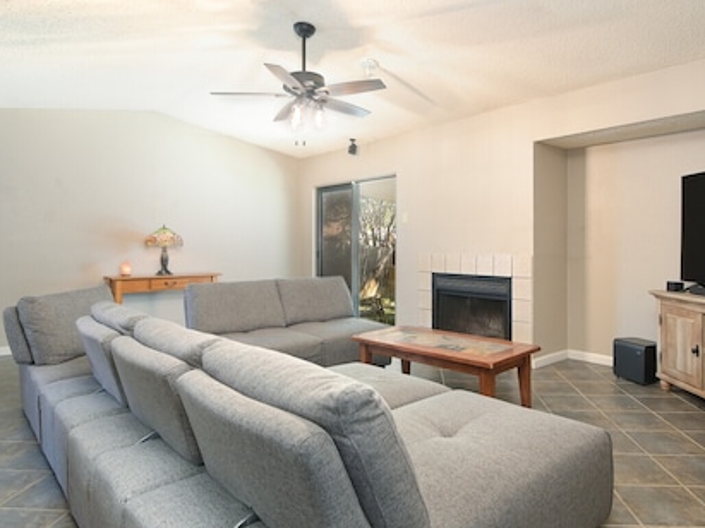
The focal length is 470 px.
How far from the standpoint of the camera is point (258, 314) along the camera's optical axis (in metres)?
4.10

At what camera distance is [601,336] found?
4315 millimetres

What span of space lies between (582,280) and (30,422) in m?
4.53

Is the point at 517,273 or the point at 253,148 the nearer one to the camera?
the point at 517,273

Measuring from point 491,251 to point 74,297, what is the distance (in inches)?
136

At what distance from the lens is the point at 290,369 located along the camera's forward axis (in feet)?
4.19

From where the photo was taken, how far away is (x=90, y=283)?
553 cm

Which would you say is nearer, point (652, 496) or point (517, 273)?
point (652, 496)

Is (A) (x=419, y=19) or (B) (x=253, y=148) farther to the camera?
(B) (x=253, y=148)

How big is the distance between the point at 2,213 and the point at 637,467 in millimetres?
5946

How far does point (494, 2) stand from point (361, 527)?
269cm

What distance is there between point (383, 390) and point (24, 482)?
178 centimetres

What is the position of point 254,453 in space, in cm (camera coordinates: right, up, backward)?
(-22, -44, -114)

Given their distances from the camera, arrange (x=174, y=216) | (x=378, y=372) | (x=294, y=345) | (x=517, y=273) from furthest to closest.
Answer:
(x=174, y=216) → (x=517, y=273) → (x=294, y=345) → (x=378, y=372)

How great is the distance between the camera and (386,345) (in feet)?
10.9

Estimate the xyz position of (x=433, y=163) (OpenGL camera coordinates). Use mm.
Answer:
(920, 1128, -5083)

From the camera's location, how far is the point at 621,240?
4.13 m

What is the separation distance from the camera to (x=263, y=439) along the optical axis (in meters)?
1.09

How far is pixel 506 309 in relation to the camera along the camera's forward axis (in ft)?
14.4

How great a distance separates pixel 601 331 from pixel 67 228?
18.7ft

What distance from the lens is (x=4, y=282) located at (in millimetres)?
5133

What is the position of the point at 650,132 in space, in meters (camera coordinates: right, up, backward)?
(2.54, 1.11, -3.70)

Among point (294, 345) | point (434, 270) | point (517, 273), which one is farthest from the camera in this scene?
point (434, 270)
